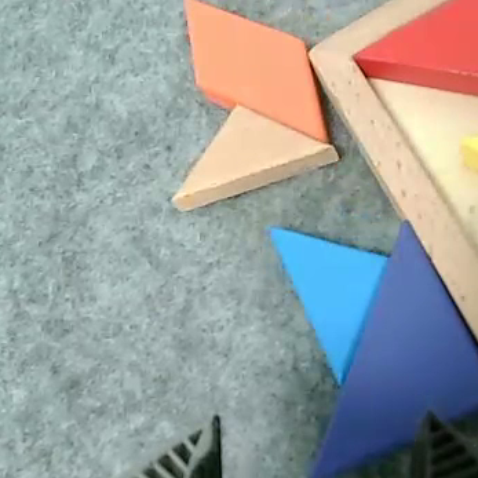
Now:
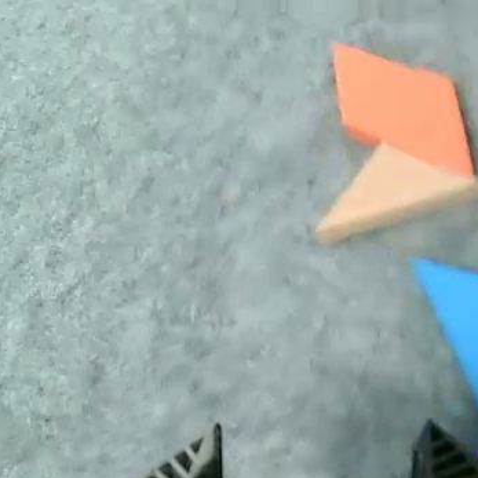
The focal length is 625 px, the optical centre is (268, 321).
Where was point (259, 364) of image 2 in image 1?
[121, 342]
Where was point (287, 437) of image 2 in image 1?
[153, 418]
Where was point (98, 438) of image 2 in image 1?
out of view
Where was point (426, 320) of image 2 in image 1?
[285, 289]
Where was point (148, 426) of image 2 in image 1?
[7, 413]
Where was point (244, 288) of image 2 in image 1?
[103, 263]
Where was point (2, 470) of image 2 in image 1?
out of view
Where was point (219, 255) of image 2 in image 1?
[76, 228]
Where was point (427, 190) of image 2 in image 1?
[282, 157]
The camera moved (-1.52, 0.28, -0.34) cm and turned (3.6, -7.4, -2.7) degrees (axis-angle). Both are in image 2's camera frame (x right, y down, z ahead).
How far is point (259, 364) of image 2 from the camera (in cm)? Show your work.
Same point in image 1: (121, 342)
Lens distortion: small
Without the rotation = (121, 342) rotated by (-3.6, 7.4, 2.7) degrees = (202, 376)
Disparity in x = 202 - 259 = -57 px
Pixels from centre = 202 - 268 = -66 px
Depth = (focal length · move right - pixels from centre · move ahead) / disparity = (625 · (-1.52) - (-66) · (-0.34)) / (-57) = (-950 - 22.44) / (-57) = -972.44 / (-57) = 17.1 cm
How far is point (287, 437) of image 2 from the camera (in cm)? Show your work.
Same point in image 1: (153, 418)
Lens distortion: small
Without the rotation = (153, 418) rotated by (-3.6, 7.4, 2.7) degrees = (229, 453)
Disparity in x = 229 - 287 = -58 px
Pixels from centre = 229 - 268 = -39 px
Depth = (focal length · move right - pixels from centre · move ahead) / disparity = (625 · (-1.52) - (-39) · (-0.34)) / (-58) = (-950 - 13.26) / (-58) = -963.26 / (-58) = 16.6 cm
